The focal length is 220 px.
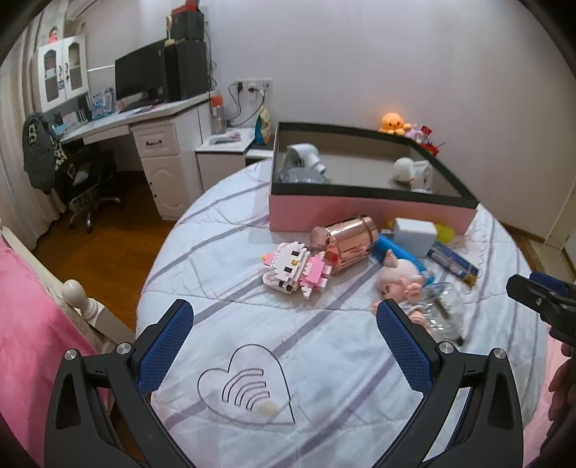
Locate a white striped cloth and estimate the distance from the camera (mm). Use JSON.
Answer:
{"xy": [324, 360], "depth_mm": 140}

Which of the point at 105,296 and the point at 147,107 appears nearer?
the point at 105,296

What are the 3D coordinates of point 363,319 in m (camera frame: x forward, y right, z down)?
(0.164, 0.066, 0.068)

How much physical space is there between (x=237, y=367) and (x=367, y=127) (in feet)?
4.78

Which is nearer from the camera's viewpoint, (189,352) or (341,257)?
(189,352)

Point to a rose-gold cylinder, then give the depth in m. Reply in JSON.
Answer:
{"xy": [346, 245], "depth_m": 0.184}

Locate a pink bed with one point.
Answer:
(22, 324)

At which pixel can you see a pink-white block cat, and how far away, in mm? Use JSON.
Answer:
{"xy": [293, 268], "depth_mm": 174}

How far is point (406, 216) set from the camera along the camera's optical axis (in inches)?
8.80

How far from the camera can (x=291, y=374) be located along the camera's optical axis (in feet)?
0.43

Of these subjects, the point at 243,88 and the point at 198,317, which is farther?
the point at 243,88

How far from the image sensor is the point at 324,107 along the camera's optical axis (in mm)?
1191

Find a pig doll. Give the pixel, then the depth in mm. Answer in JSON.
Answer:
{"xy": [400, 279], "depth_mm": 159}

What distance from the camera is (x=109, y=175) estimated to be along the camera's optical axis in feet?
4.24

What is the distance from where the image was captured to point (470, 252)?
0.718ft

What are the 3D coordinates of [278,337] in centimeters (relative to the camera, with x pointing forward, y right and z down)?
(15.3, -0.3, 7.5)

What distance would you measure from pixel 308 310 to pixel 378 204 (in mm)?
130

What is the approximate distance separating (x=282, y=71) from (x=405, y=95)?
77.6cm

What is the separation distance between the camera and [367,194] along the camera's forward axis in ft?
0.69

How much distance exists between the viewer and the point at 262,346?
146mm

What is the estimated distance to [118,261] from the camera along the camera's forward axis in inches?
42.12

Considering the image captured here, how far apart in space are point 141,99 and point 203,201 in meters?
1.63
